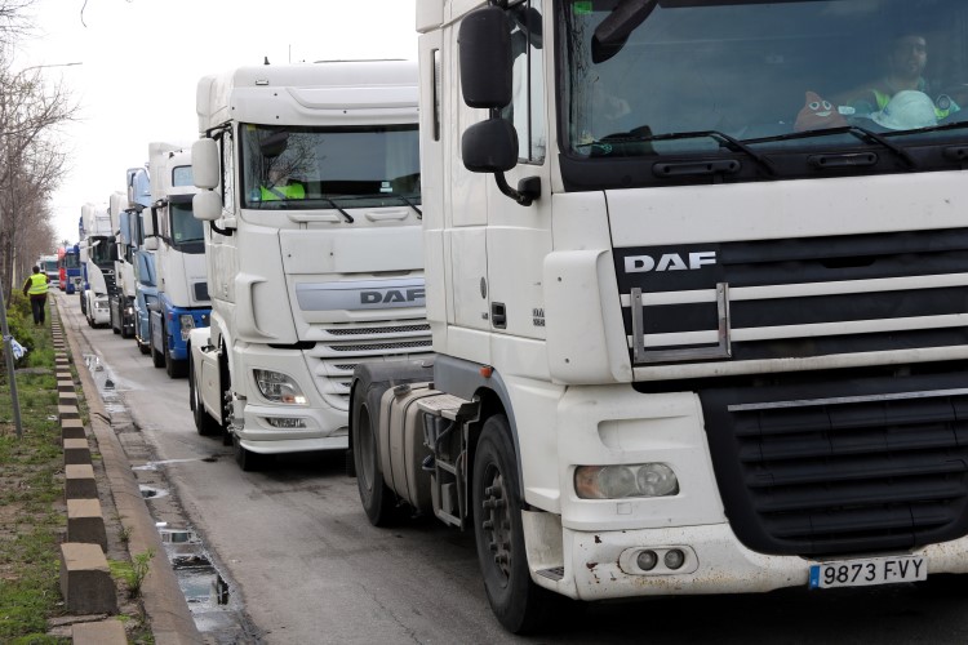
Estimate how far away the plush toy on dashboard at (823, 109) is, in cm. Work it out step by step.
Edges: (794, 124), (847, 123)
True size: about 21.6 cm
Size in pixels = sqrt((847 - 794)^2 + (124 - 123)^2) = 53 px
Focal length: about 1520 px
Distance = focal length * true size / size in pixels = 1520 * 21.6 / 53 = 619.5 cm
